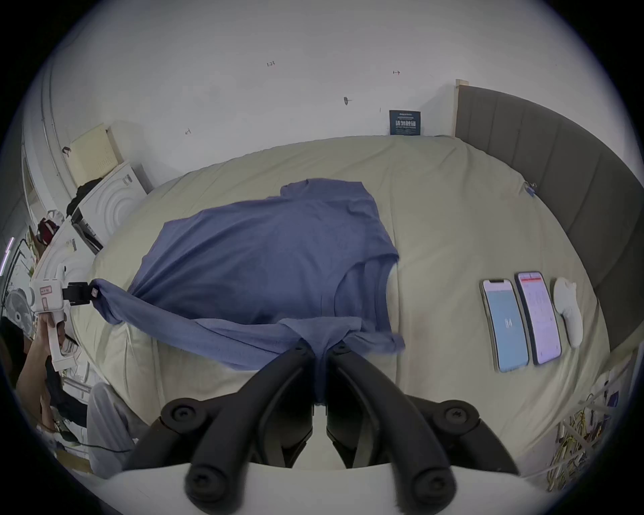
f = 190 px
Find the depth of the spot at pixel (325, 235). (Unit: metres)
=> around 0.338 m
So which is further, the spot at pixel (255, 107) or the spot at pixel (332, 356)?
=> the spot at pixel (255, 107)
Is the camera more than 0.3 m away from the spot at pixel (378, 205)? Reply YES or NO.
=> YES
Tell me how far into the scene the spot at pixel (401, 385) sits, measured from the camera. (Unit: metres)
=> around 0.177 m
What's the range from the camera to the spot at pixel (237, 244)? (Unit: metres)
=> around 0.367 m
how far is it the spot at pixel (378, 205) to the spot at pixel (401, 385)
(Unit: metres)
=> around 0.332 m
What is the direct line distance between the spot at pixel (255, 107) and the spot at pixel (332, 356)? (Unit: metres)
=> around 1.168 m
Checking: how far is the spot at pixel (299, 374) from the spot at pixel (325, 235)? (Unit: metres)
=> around 0.279 m
